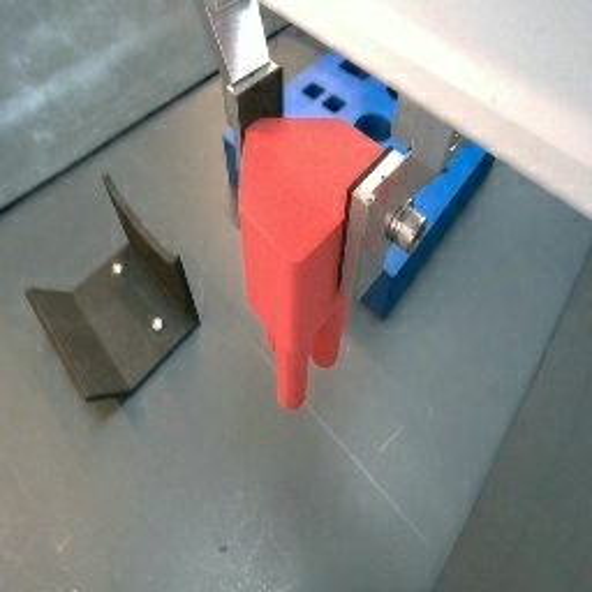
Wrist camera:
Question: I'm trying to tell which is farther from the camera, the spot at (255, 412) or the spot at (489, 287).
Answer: spot at (489, 287)

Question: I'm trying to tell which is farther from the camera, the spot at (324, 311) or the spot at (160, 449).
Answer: spot at (160, 449)

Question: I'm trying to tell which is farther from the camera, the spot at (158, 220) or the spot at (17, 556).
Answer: spot at (158, 220)

